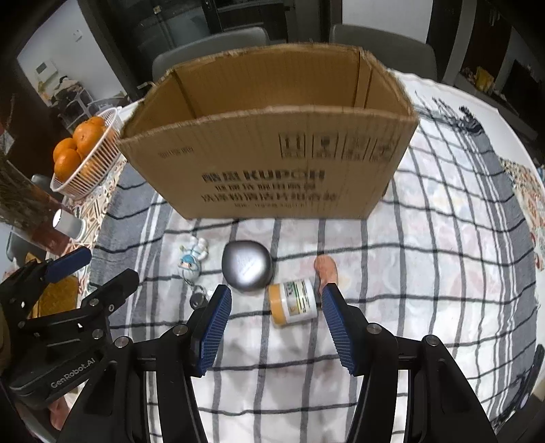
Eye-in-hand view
Prompt: What is the distance between the spot at pixel (238,185) and the spot at pixel (200,130), measured point to point in inches?
Response: About 3 inches, straight-line.

Prompt: Could you estimate how far the spot at pixel (200,130) is from the camera in inches?
Response: Roughly 5 inches.

Prompt: Depth to the spot at pixel (238,185), please. In inches, please.
Response: It's 7 inches away.

